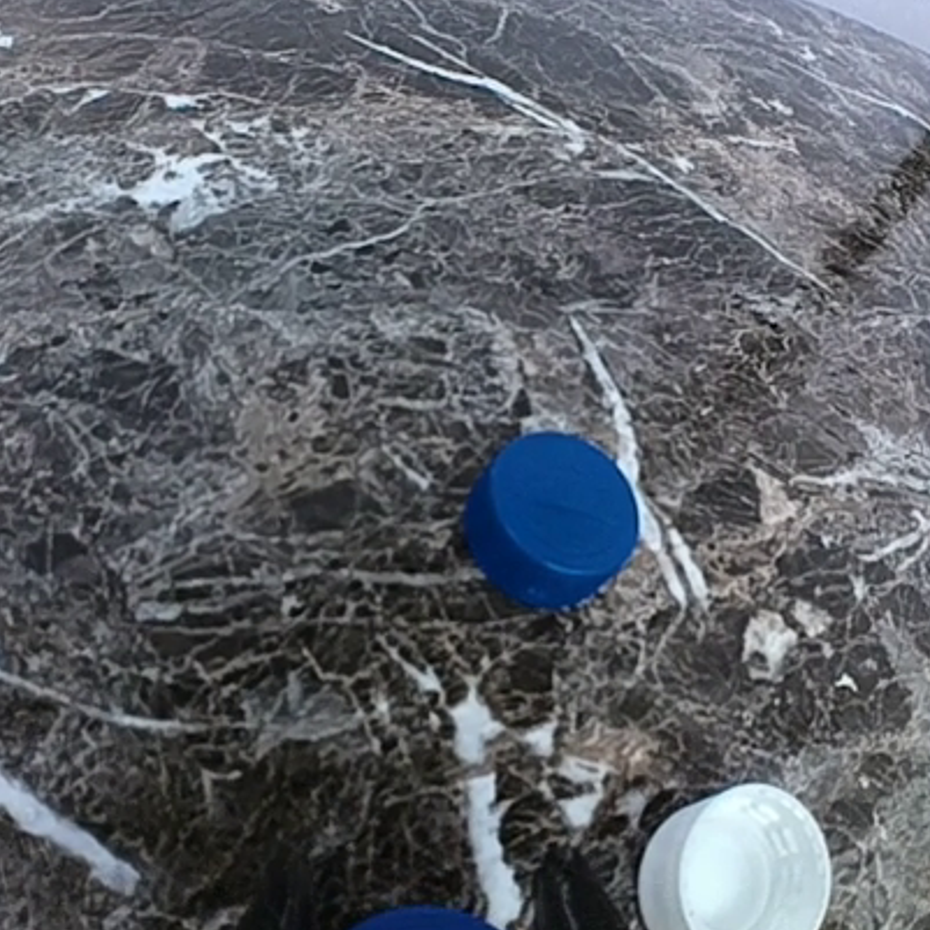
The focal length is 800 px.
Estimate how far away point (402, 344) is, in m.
0.160
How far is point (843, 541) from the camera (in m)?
0.168
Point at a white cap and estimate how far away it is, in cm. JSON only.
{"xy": [738, 875], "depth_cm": 10.9}
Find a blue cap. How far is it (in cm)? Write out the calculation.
Pixel: (553, 506)
Endpoints: (491, 461), (609, 579)
Size in pixels = √((609 - 491)² + (579 - 461)²) = 167 px
Real size ≈ 2.9 cm
Depth = focal length × real size / size in pixels = 800 × 2.9 / 167 = 13.9 cm
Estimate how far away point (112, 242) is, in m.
0.154
